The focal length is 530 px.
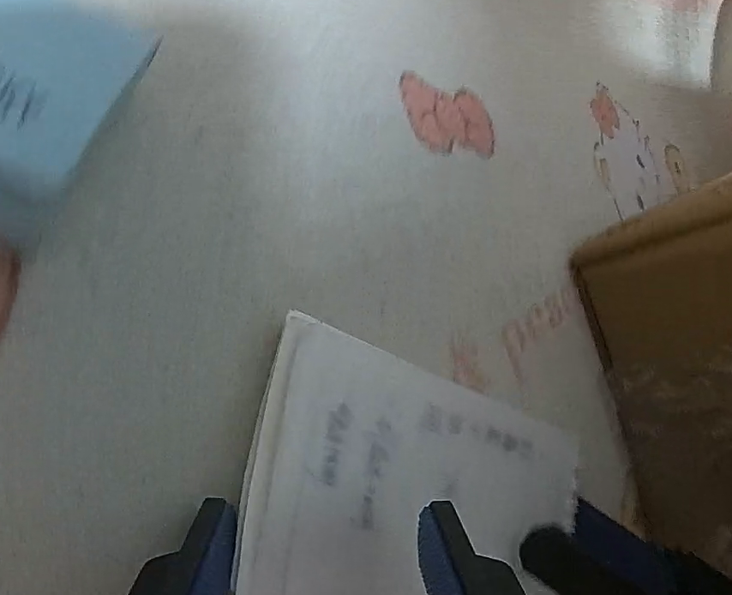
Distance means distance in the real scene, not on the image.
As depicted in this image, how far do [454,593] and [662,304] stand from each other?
16.7 cm

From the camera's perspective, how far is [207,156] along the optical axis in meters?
0.163

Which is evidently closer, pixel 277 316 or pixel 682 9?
pixel 277 316

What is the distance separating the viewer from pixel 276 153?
179mm

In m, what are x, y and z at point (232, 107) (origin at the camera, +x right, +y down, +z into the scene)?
(-0.045, -0.068, 0.173)

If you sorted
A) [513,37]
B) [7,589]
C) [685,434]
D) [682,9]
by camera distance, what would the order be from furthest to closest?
1. [682,9]
2. [513,37]
3. [685,434]
4. [7,589]

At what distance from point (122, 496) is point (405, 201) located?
146 millimetres

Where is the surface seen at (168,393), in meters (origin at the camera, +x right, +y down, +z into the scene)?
(-0.055, 0.026, 0.139)

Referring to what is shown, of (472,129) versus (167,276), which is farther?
(472,129)

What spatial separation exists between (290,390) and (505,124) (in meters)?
0.191

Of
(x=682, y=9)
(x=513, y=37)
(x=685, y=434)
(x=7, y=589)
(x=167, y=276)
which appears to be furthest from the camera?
(x=682, y=9)

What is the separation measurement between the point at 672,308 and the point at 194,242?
0.609 ft

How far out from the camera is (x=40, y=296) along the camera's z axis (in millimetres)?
121

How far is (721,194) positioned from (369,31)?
165 mm

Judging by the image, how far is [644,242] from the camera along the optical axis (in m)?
0.204

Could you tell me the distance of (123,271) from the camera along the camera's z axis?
13.9cm

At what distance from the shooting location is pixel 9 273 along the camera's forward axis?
0.115m

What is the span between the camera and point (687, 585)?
14.1cm

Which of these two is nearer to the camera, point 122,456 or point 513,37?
point 122,456

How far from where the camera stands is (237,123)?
173 mm

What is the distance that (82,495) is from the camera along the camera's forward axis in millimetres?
117

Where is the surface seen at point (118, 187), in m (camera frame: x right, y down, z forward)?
(-0.072, -0.035, 0.142)

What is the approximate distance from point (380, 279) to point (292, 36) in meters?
0.106
